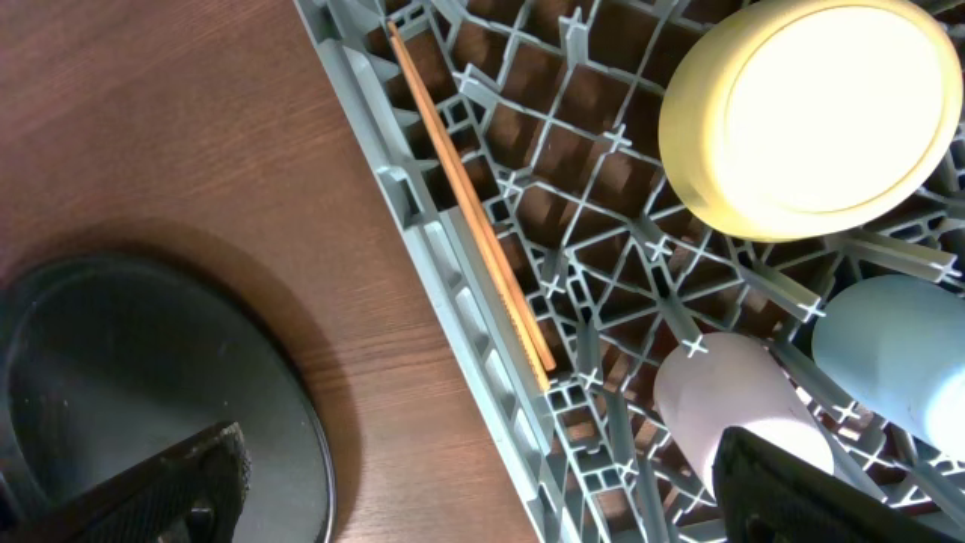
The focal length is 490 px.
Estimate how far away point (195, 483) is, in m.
0.078
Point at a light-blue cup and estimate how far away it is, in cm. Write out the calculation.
Pixel: (890, 334)
Opposite edges: (878, 413), (946, 292)
Size in pixels = √((946 - 878)² + (413 - 292)²) = 139 px
Real size ≈ 7.0 cm
Distance = focal length × real size / size in pixels = 490 × 7.0 / 139 = 24.7 cm
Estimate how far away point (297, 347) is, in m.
0.389
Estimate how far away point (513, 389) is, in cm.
28.7
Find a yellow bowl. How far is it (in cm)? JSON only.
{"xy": [811, 107], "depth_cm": 20.0}
